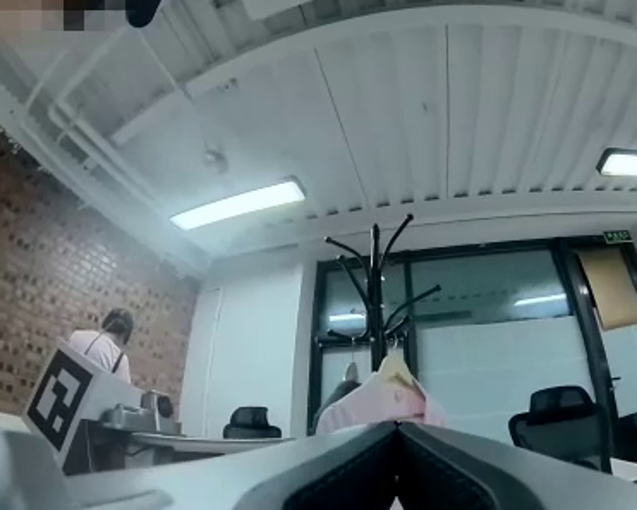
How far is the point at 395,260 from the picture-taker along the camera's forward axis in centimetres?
257.6

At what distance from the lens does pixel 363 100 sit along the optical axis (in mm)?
1610

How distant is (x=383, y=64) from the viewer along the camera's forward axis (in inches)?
54.58

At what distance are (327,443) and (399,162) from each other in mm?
2149

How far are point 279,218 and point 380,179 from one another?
112.9cm

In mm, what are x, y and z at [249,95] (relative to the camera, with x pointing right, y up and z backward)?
(-492, 1042, -1675)

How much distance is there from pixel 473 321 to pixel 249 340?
2.079 m

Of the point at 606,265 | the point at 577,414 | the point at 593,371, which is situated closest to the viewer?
the point at 577,414

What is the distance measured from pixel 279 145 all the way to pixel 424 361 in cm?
210.6

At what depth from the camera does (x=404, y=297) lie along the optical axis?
235.3cm

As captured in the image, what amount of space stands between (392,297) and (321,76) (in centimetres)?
190.2

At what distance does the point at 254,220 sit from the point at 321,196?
2.640 ft

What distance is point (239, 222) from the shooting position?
9.395 ft

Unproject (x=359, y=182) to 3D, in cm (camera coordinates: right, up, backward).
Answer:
(33.3, 62.6, -222.7)

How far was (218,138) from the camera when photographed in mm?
1975

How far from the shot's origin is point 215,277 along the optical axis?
307.3cm

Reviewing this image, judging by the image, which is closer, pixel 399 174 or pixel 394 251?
pixel 399 174

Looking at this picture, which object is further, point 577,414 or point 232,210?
point 232,210

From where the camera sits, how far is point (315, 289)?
2.718m

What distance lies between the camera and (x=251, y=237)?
2.961 meters

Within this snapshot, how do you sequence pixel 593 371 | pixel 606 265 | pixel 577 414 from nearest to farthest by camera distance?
pixel 577 414, pixel 593 371, pixel 606 265

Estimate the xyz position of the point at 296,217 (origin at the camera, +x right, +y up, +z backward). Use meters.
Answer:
(-0.228, 0.380, -2.716)

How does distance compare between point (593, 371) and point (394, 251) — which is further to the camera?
point (394, 251)
